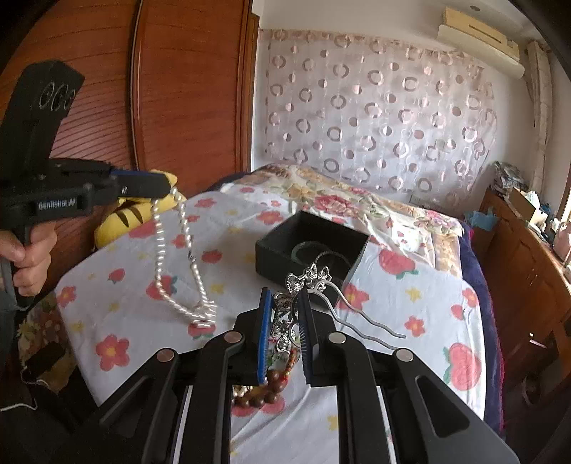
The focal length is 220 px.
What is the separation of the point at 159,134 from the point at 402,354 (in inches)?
41.08

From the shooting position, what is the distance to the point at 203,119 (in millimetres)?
961

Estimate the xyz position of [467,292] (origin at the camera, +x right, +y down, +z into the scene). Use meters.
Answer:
(0.349, 0.099, 0.301)

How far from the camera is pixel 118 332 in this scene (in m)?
0.207

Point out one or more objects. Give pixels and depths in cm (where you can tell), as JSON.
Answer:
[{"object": "stiff silver hairpin", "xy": [310, 282]}, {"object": "pearl necklace", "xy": [185, 228]}, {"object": "strawberry-print sheet", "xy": [392, 296], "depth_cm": 29.8}]

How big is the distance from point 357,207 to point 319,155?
3.643ft

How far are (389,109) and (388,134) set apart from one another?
241 millimetres

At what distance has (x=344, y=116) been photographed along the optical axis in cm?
172.8

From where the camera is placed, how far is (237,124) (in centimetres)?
120.9

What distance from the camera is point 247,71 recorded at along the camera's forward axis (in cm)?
106.4

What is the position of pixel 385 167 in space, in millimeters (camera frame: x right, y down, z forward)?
(943, -676, 1810)

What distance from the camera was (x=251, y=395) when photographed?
0.564 ft

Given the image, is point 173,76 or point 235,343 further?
point 173,76

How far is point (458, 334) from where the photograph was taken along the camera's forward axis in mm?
232

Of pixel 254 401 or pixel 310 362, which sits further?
pixel 254 401

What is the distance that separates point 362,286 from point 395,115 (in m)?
1.876

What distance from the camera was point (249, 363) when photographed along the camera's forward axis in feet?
0.226

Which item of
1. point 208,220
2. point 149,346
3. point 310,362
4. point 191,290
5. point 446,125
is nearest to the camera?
point 310,362
